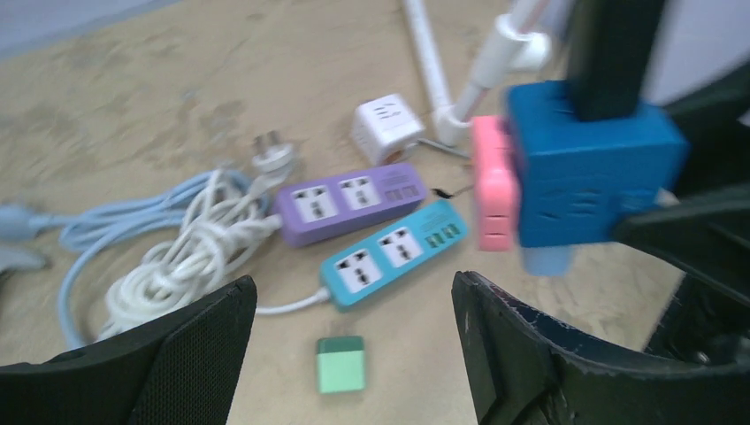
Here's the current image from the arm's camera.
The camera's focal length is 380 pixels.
Out of the cyan power strip @ [363, 269] and the pink plug @ [495, 183], which is the smaller object in actual size?
pink plug
Would carrying the purple power strip @ [326, 207] to the blue cube socket @ [594, 166] move it farther from the camera or closer to the camera?
closer
Horizontally in the photo, is the path from the purple power strip @ [326, 207] to the pink plug @ [495, 183] to the right or to the left?
right
Horizontal position check: is the purple power strip @ [326, 207] right or left of the blue cube socket @ [594, 166] in the image?
left
Does the purple power strip @ [326, 207] span less than 1.3 inches in width?
nope
Direction check: does moving the cyan power strip @ [363, 269] to the blue cube socket @ [594, 166] mean going left or right in the image?
right
With respect to the pink plug @ [495, 183], where is the cyan power strip @ [363, 269] in depth from the camera: farther or closer?
farther
Image-space vertical direction needed to move the blue cube socket @ [594, 166] onto the cyan power strip @ [363, 269]: up or down?
down
